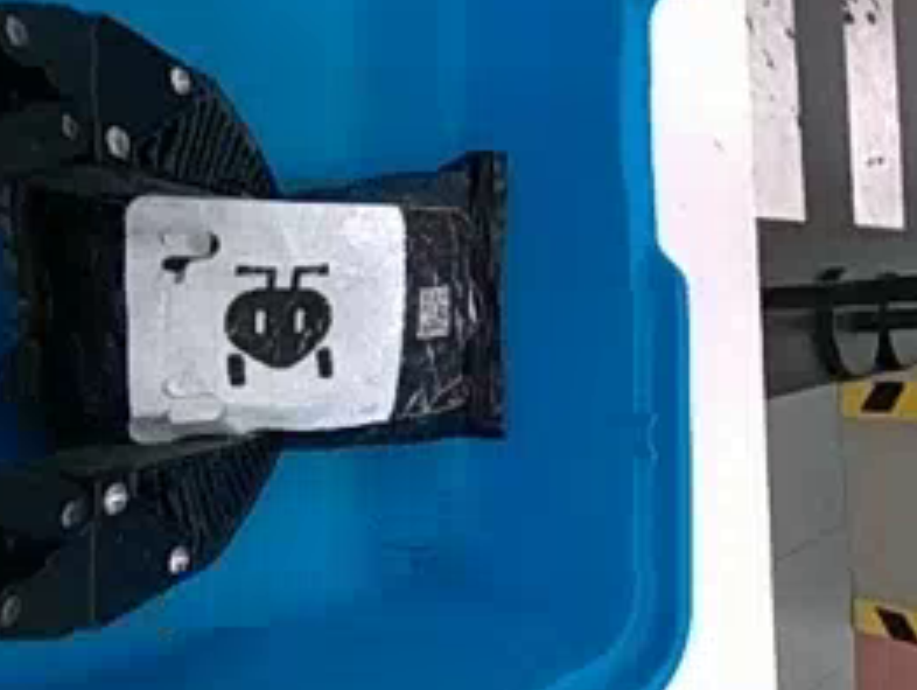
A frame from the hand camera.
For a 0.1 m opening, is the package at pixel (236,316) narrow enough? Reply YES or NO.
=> YES
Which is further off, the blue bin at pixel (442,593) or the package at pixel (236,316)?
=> the blue bin
